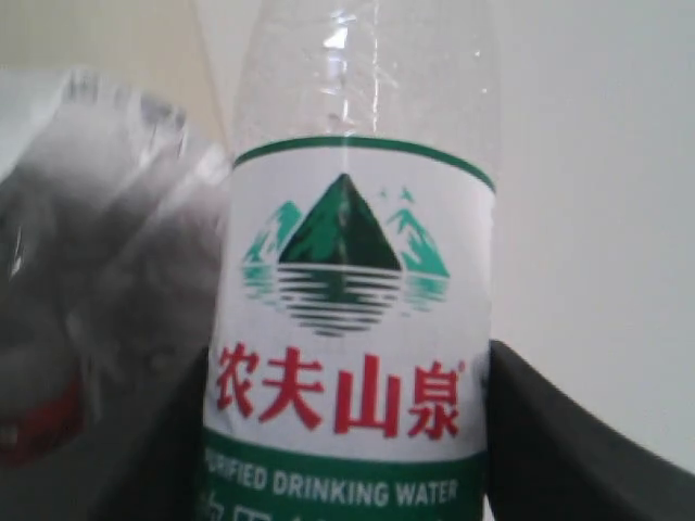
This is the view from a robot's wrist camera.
the bag located at [109, 216] z-depth - 375mm
the green-white label located at [354, 271] z-depth - 89mm
point [620, 246] z-depth - 421mm
point [680, 129] z-depth - 421mm
point [506, 478] z-depth - 97mm
